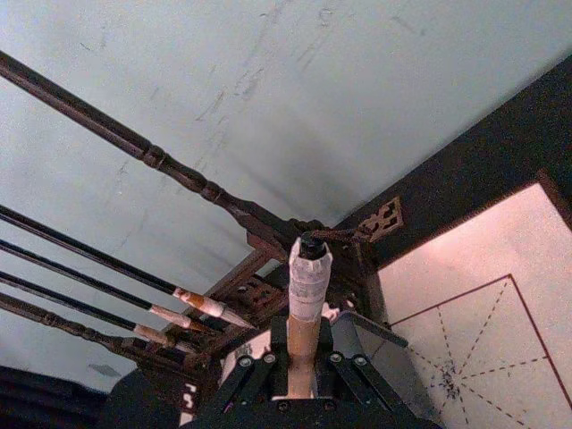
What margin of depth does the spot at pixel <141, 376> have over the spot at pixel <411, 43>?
442 mm behind.
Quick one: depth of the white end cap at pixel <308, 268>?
Somewhere near 118 mm.
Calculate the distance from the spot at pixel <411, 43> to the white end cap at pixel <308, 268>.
Around 224 mm, point to point.
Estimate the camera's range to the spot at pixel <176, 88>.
300 mm.
